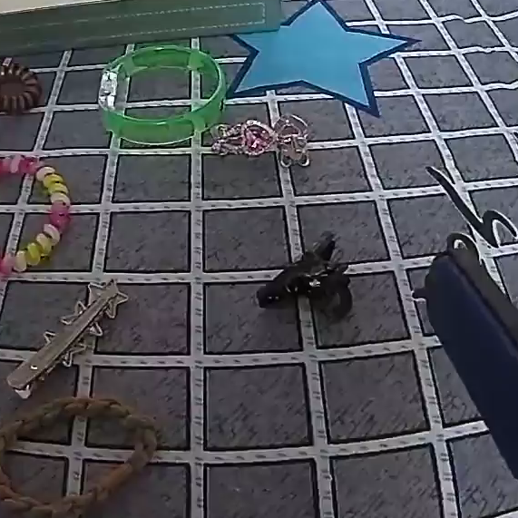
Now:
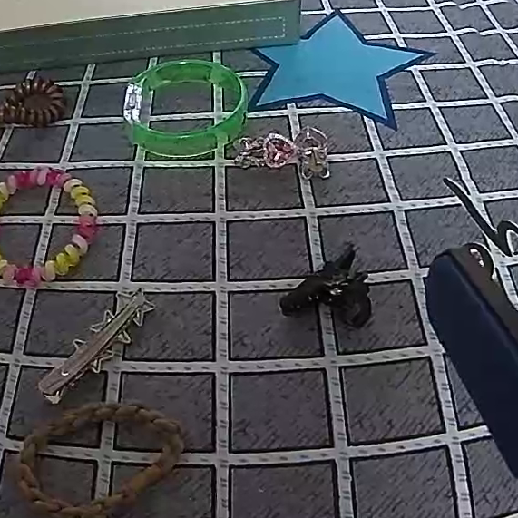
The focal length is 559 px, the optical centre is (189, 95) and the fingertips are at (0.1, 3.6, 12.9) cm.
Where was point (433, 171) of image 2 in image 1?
[416, 160]
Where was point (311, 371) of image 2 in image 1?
[289, 366]
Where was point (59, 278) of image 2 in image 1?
[30, 269]
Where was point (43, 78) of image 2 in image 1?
[19, 64]
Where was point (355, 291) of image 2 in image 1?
[334, 282]
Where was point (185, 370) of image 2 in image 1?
[159, 364]
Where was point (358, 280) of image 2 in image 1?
[338, 271]
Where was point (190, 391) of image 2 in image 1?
[164, 386]
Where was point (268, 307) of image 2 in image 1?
[245, 299]
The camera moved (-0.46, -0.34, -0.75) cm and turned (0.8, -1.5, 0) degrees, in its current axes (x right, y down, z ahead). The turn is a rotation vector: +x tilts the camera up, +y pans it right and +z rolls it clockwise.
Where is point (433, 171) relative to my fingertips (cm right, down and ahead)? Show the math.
Match in image 1: (416, 160)
Lens distortion: too large to triangulate
Depth by eye ≈ 26.9 cm
Right of the camera ≈ 12.7 cm
Down from the camera ≈ 4.0 cm
Offset = (right, down, depth) - fingertips = (12.7, 4.0, 26.9) - (0.1, 3.6, 12.9) = (12.6, 0.4, 14.0) cm
Between the fingers? no
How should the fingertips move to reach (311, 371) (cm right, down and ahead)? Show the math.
Match in image 1: (289, 366)
Lens distortion: too large to triangulate
Depth by eye ≈ 19.3 cm
Right of the camera ≈ 4.7 cm
Down from the camera ≈ 10.6 cm
Offset = (right, down, depth) - fingertips = (4.7, 10.6, 19.3) - (0.1, 3.6, 12.9) = (4.6, 7.0, 6.4) cm
Between the fingers? no
